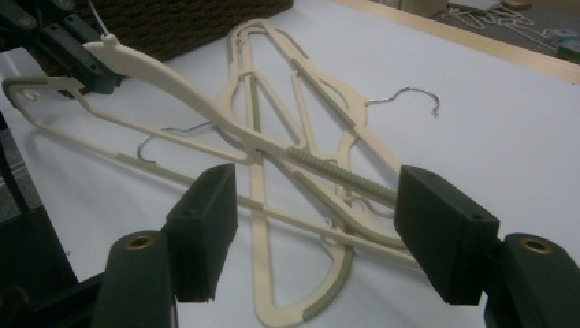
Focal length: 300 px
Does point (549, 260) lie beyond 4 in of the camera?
no

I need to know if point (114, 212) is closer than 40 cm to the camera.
yes

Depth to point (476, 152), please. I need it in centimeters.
Roughly 27.8 cm.

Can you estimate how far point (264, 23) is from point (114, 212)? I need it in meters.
0.355 m

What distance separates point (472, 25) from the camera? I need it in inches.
Roughly 73.9 in.

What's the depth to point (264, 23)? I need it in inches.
Maybe 18.3 in.

